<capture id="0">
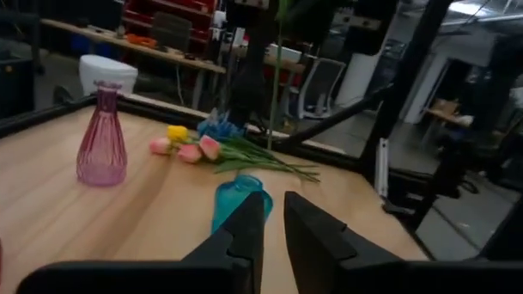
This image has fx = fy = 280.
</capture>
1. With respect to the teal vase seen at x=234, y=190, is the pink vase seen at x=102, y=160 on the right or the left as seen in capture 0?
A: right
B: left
B
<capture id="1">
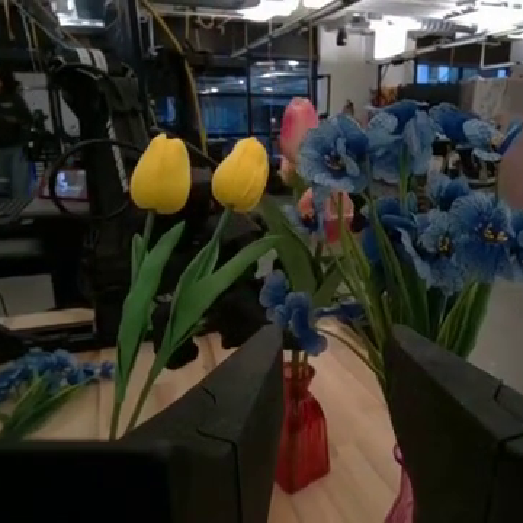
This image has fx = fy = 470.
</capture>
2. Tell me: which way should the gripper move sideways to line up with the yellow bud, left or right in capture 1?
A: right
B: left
B
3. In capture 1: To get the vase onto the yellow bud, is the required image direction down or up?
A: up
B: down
A
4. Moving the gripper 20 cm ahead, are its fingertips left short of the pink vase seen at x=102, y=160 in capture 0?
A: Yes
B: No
A
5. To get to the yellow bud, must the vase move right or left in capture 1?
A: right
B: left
B
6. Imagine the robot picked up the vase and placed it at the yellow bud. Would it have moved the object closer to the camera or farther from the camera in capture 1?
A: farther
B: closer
B
